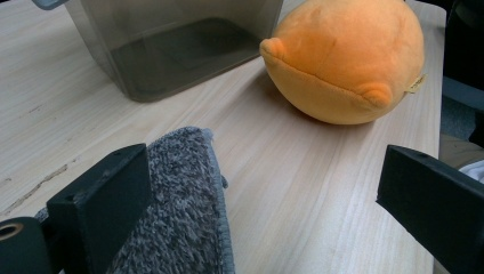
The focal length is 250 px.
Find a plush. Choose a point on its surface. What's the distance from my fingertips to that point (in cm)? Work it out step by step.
Where the fingertips would meet: pixel (263, 153), depth ≈ 11.4 cm
Plush: pixel (341, 53), depth ≈ 17.9 cm
Ahead = object depth − fingertip depth = 17.9 − 11.4 = 6.5 cm
Right of the fingertips ≈ 6.3 cm
Down from the fingertips ≈ -6.8 cm
Distance = √(ahead² + right² + down²) = √(6.5² + 6.3² + (-6.8)²) = 11.3 cm
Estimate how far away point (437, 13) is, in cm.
44.3
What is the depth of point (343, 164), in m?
0.213
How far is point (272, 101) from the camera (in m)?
0.261
